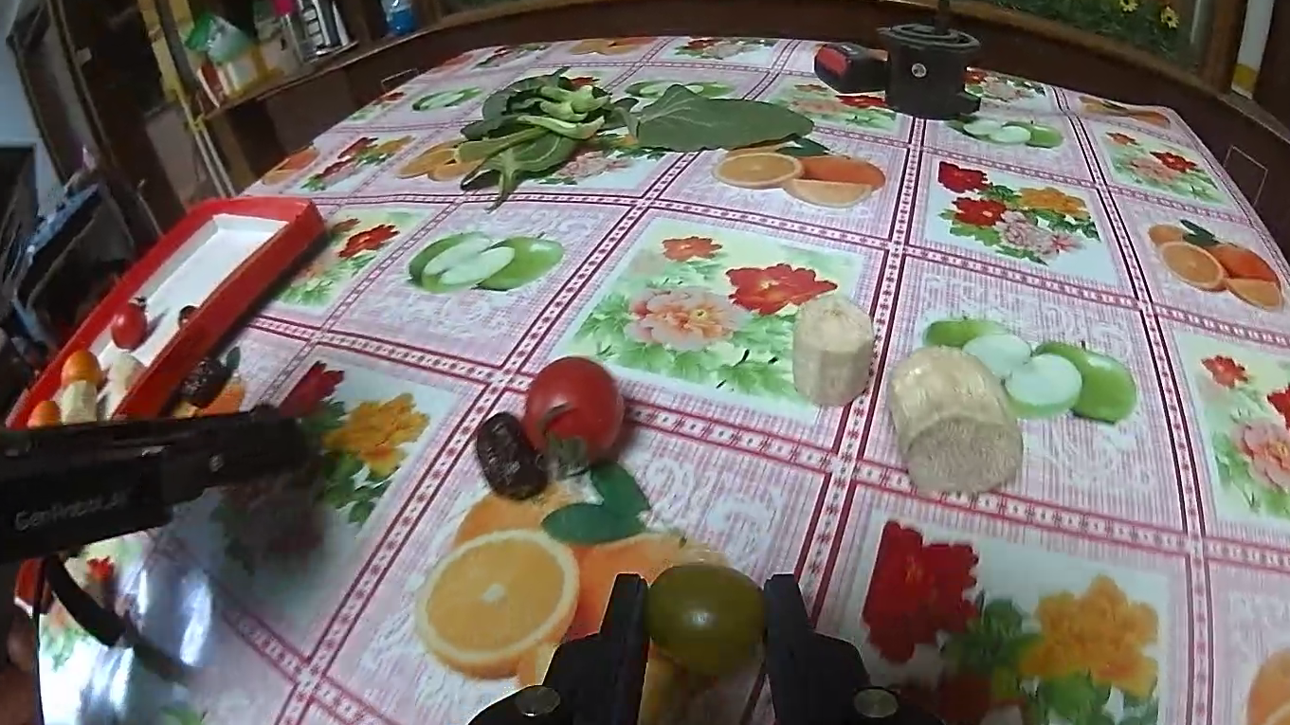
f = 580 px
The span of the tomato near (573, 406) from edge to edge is 2.9cm.
